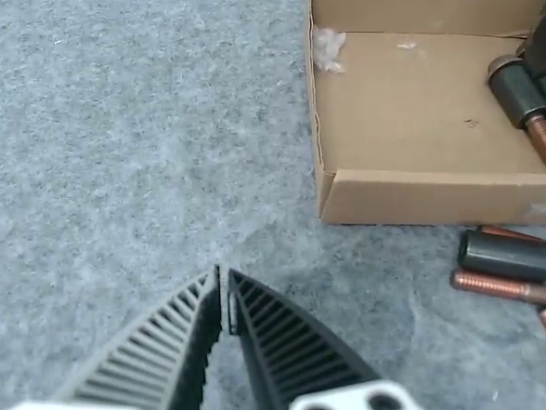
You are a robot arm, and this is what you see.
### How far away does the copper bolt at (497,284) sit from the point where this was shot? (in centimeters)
Approx. 19 cm.

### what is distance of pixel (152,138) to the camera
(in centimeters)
Approx. 23 cm.

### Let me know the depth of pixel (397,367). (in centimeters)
Approx. 19 cm.

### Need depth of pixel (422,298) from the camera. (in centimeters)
Approx. 20 cm.

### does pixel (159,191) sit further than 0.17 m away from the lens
Yes.

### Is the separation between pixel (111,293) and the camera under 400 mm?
Yes.

